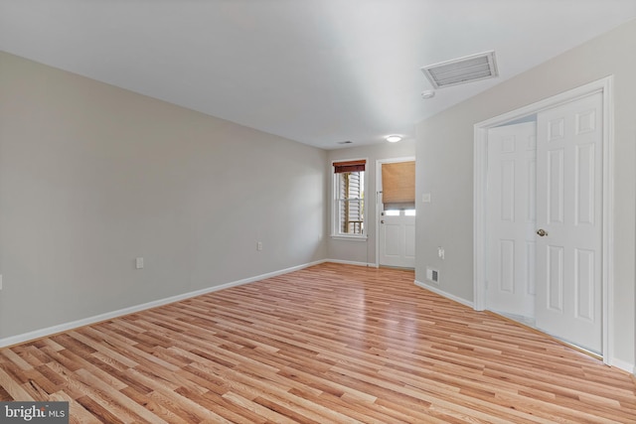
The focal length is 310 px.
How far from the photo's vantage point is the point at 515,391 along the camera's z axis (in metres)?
1.99

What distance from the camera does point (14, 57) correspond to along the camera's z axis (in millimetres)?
2729

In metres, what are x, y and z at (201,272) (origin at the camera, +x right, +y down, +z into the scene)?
(-1.63, 0.85, 4.34)

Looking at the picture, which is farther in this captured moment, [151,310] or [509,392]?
[151,310]

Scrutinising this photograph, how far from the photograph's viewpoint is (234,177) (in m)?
4.84

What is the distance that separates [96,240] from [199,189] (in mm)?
1398

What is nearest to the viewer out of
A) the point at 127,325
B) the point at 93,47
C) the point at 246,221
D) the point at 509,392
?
the point at 509,392

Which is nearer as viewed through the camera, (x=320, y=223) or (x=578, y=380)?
(x=578, y=380)

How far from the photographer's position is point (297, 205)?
20.2ft

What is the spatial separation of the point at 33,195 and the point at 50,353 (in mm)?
1402

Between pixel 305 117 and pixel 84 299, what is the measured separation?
344cm

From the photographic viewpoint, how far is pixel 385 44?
2527 millimetres

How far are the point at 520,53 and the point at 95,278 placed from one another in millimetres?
4594

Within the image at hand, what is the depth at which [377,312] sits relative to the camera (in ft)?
11.7

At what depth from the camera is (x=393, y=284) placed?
16.1ft

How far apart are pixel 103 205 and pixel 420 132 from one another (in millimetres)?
4301

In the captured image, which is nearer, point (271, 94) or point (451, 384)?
point (451, 384)

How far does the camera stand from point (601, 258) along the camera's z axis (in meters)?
2.46

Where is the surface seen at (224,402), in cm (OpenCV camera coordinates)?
(-57, 115, 188)

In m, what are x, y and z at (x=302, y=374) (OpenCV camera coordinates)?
(-0.11, 1.15, 2.19)

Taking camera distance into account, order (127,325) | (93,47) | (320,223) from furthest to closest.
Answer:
(320,223), (127,325), (93,47)

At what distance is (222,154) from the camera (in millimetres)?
4645

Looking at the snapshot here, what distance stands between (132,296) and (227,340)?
1530 mm
